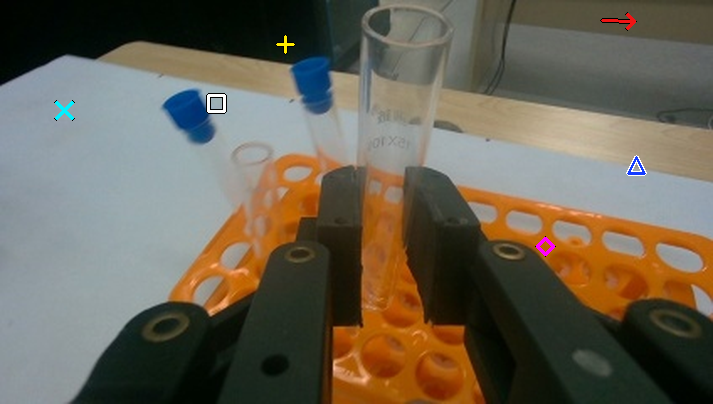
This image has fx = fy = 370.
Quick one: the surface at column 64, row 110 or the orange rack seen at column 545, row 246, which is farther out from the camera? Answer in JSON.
{"result": "surface at column 64, row 110"}

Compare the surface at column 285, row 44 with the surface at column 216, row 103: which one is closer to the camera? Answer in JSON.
{"result": "surface at column 216, row 103"}

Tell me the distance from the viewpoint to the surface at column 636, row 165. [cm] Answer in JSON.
{"result_cm": 29.5}

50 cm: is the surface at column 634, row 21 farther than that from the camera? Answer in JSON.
{"result": true}

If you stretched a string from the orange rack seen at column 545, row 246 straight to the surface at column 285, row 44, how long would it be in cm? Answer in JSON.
{"result_cm": 148.0}

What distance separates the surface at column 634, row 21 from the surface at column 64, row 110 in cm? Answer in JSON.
{"result_cm": 144.5}

